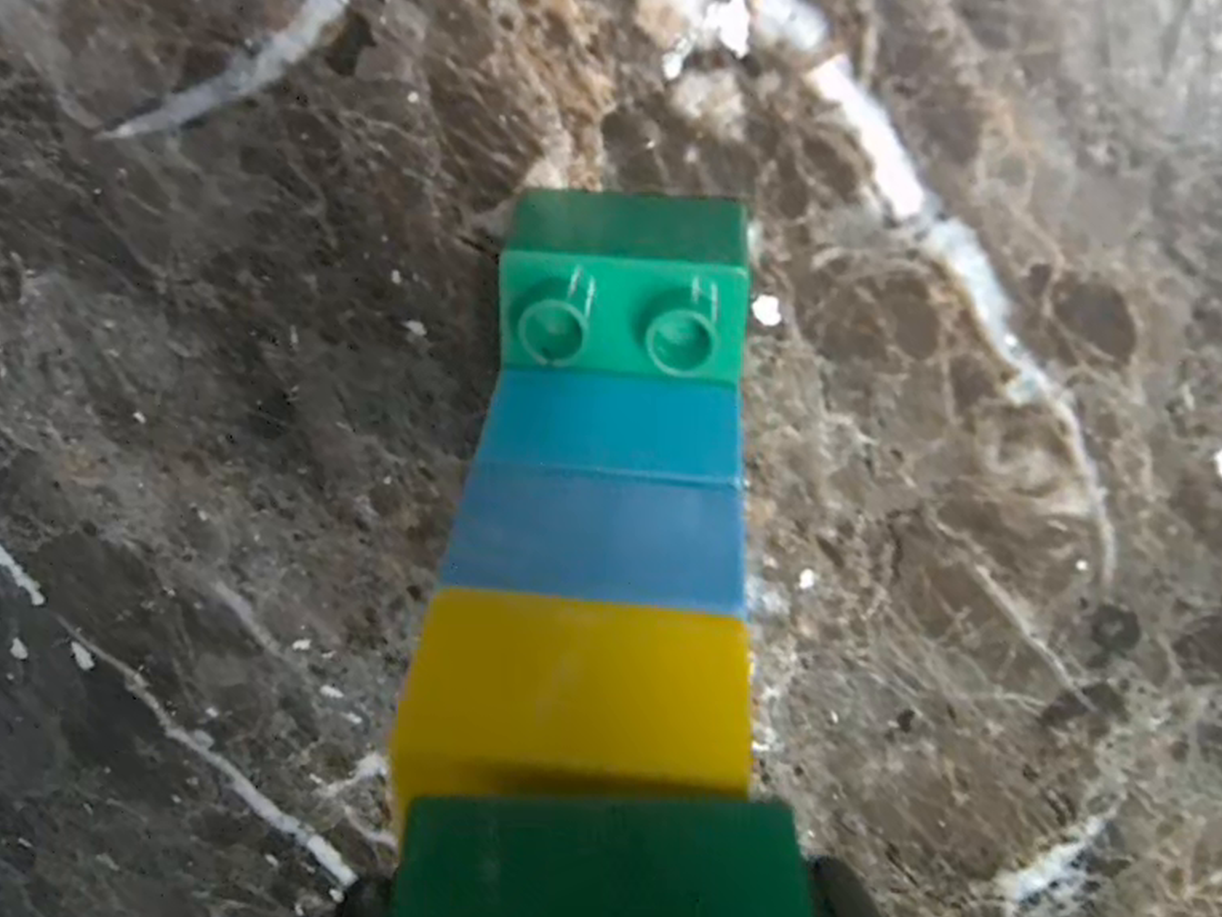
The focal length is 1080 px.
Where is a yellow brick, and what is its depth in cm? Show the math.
Position in the image: (555, 700)
Opposite edges: (400, 704), (747, 691)
Size in the image = √((747 - 400)² + (704 - 691)²) = 347 px
Actual size ≈ 3.2 cm
Depth = focal length · actual size / size in the image = 1080 · 3.2 / 347 = 10.0 cm
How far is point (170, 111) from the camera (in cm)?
15.4
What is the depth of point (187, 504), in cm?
18.7
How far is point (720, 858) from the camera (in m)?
0.082
